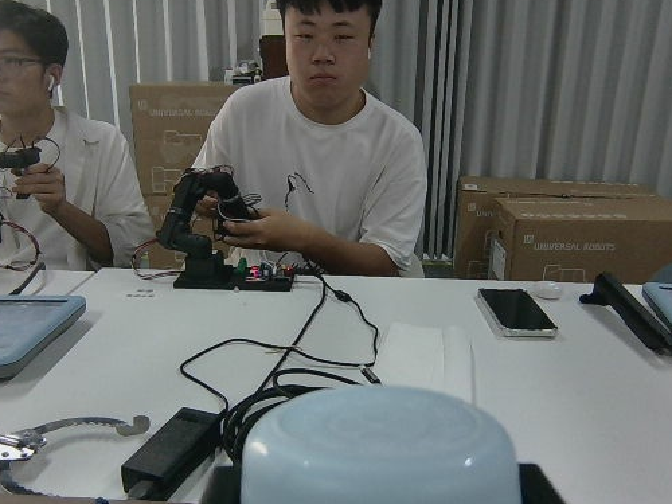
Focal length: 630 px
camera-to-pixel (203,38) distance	3.06 m.
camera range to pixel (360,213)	1.42 m.
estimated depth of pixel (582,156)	3.24 m.
